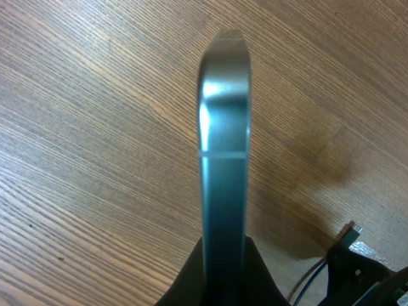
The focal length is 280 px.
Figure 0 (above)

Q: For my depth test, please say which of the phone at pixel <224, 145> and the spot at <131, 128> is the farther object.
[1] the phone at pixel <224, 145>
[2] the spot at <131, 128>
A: [2]
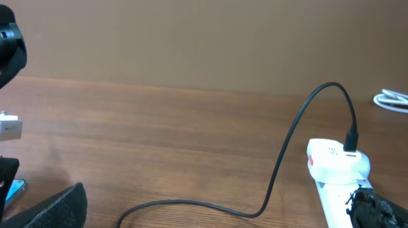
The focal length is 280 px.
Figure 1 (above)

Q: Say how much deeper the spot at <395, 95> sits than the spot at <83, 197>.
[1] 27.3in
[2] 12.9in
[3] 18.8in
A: [3]
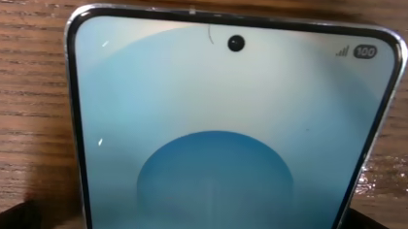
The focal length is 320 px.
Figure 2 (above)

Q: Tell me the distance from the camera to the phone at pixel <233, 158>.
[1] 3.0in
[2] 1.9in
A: [1]
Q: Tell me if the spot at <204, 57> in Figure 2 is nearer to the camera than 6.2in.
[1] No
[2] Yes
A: [2]
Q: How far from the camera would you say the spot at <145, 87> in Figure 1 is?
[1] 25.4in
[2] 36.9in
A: [1]
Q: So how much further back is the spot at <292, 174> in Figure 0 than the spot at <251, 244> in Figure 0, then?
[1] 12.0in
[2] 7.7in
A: [2]
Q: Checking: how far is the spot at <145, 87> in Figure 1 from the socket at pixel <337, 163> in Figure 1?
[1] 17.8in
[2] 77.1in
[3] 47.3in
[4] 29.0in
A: [1]
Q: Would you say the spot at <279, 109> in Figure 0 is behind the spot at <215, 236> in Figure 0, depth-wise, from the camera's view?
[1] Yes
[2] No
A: [1]
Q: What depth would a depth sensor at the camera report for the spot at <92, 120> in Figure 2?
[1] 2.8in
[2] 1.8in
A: [1]
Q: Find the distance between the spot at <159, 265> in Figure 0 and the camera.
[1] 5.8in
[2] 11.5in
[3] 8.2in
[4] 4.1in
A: [2]
